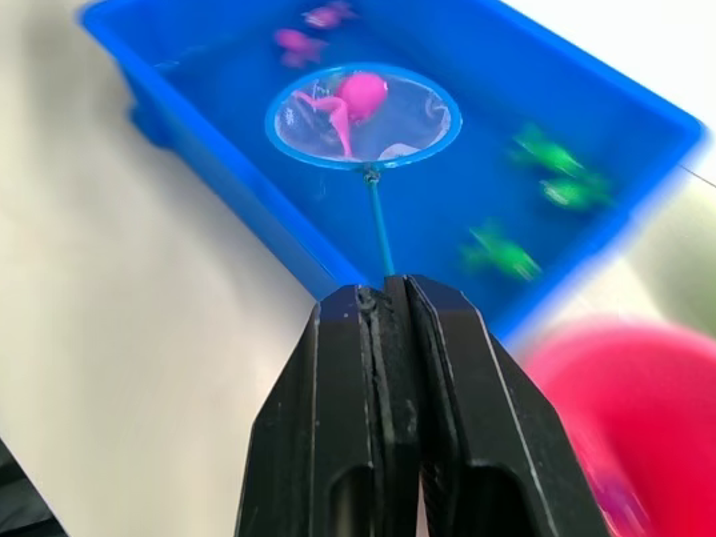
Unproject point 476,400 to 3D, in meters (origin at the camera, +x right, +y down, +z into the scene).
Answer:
(0.014, 0.015, 0.062)

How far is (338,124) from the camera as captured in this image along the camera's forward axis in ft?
0.658

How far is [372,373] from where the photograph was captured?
0.218 feet

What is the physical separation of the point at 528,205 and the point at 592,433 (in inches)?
5.05

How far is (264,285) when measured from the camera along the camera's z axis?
295 mm

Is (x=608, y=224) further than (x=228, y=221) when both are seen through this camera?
No

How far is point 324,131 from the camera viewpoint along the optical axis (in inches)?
7.80

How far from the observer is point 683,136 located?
0.258 metres

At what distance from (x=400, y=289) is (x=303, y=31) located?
328mm

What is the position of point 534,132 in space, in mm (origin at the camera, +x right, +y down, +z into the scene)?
(107, -83, 315)

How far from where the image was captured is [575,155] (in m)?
0.308

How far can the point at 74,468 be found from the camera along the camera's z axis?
0.254 m

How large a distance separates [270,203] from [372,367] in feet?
0.566

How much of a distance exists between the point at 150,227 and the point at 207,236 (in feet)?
0.122

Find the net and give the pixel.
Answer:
(363,116)

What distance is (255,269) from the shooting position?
299 millimetres

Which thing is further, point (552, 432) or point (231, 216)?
point (231, 216)
